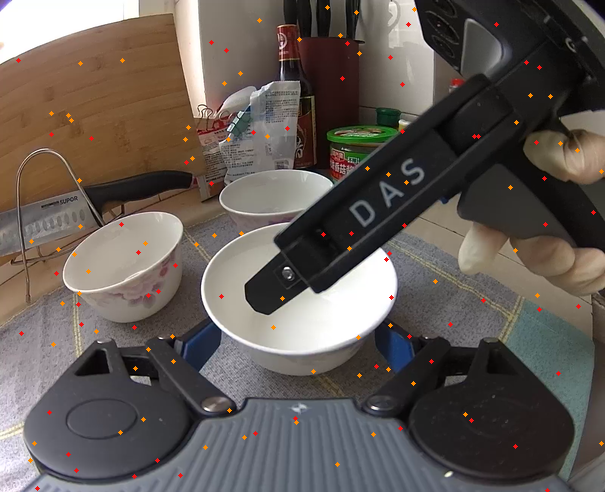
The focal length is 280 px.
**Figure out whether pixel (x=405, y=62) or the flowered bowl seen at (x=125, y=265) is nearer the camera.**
The flowered bowl seen at (x=125, y=265).

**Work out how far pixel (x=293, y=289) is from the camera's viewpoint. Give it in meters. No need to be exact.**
Approximately 0.10 m.

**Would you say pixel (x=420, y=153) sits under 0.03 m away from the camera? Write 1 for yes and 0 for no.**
0

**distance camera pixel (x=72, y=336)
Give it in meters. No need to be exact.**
Approximately 0.18 m.

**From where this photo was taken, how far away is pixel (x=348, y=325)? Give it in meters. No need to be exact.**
Approximately 0.17 m.

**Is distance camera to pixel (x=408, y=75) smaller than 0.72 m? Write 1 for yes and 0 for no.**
1

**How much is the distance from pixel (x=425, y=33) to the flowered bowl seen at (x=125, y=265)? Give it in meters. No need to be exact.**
Approximately 0.30 m.

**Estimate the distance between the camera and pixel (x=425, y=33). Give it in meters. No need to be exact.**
Approximately 0.11 m.

